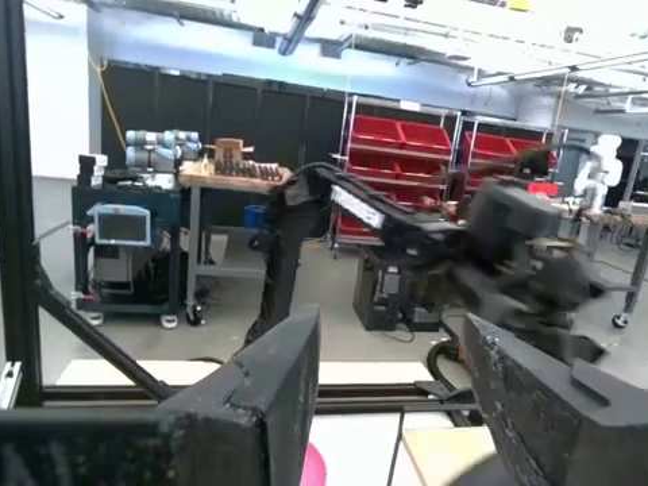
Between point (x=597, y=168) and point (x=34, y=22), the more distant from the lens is point (x=34, y=22).
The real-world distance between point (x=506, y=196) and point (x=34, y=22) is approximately 5.68 m.
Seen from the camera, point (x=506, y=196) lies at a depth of 0.41 m.
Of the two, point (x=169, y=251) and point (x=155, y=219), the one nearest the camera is point (x=155, y=219).
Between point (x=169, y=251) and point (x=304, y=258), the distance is 1.59 m.
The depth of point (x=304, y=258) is 4.30 m.
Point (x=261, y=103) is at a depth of 4.21 m.
